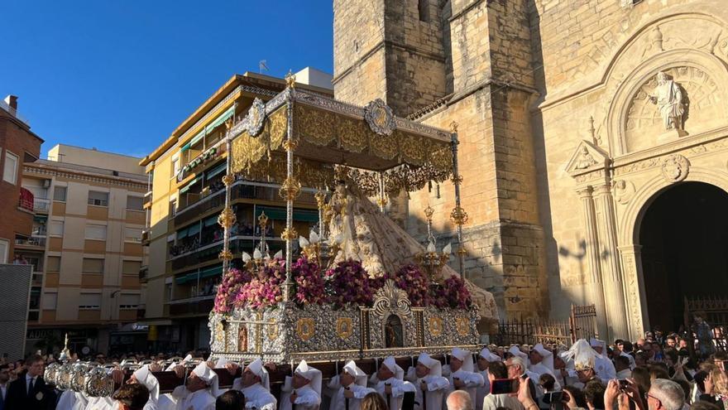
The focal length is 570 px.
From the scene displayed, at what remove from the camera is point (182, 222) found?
2869cm

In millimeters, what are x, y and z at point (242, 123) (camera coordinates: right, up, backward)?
(-2050, 1371, -9711)

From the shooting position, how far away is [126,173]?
36719 mm

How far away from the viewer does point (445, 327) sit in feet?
29.6

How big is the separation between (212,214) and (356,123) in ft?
57.9

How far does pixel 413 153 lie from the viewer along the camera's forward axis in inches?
403

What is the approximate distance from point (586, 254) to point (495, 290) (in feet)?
7.11

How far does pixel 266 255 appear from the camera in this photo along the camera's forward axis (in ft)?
28.7

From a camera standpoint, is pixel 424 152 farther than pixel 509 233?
No

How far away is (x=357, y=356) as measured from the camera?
7.78 meters

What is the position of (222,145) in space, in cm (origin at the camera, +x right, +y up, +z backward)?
(-628, 265, -2556)

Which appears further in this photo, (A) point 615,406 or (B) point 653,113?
(B) point 653,113

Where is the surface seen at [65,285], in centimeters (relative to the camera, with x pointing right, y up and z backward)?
(-1631, -439, -3141)

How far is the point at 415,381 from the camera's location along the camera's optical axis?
748cm

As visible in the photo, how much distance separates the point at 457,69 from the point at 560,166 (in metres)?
3.95

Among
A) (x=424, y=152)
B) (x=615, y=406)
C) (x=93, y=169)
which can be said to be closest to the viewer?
(x=615, y=406)

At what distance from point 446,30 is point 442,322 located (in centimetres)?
1233

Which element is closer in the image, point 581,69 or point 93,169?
point 581,69

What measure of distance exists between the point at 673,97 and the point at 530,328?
5751 millimetres

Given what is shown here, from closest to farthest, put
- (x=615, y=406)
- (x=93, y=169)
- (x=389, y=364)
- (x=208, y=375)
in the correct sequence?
(x=615, y=406)
(x=208, y=375)
(x=389, y=364)
(x=93, y=169)

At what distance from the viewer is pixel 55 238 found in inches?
1246

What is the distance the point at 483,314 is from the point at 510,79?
6128mm

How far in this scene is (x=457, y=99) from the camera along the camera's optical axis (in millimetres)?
15094
